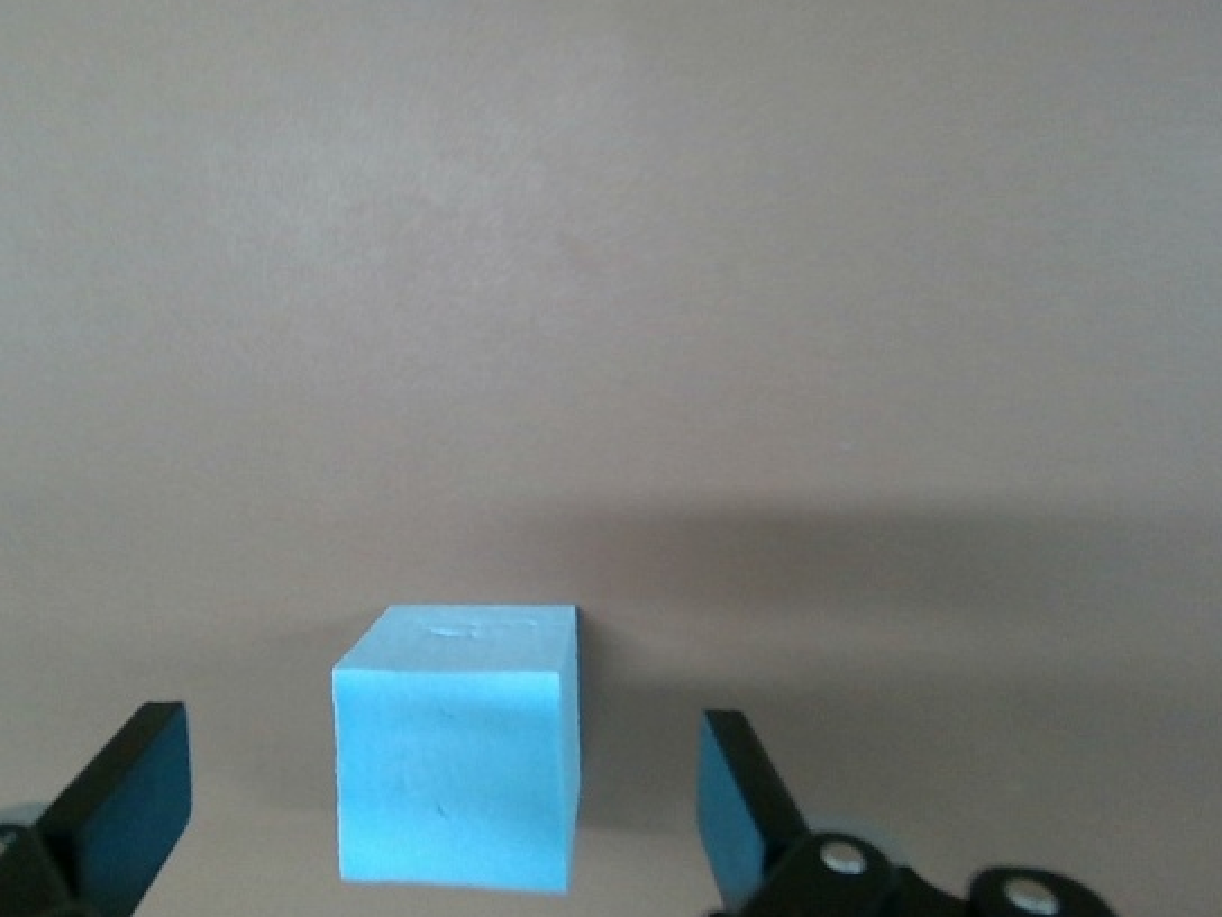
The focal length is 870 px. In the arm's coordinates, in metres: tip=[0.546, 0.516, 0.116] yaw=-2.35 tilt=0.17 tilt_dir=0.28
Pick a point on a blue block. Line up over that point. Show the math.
Blue block: pixel (457, 745)
Spot straight below the gripper: (527, 583)
Gap right in the image ≈ -0.010 m
Gap up in the image ≈ -0.024 m
Image right, in the arm's axes = (cos(yaw), sin(yaw)) = (cos(-2.35), sin(-2.35)) = (-0.703, -0.711)
Image up, in the arm's axes = (-sin(yaw), cos(yaw)) = (0.711, -0.703)
Move = gap right × image right + gap up × image up = -0.010 × (-0.703, -0.711) + (-0.024) × (0.711, -0.703) = (-0.010, 0.024) m
Target = tip + move = (0.546, 0.516) + (-0.010, 0.024) = (0.536, 0.540) m
Distance to move = √((-0.010)² + 0.024²) = 0.026 m
Lined up to begin with (within 0.02 m)? 0.026 ≥ 0.02, so no
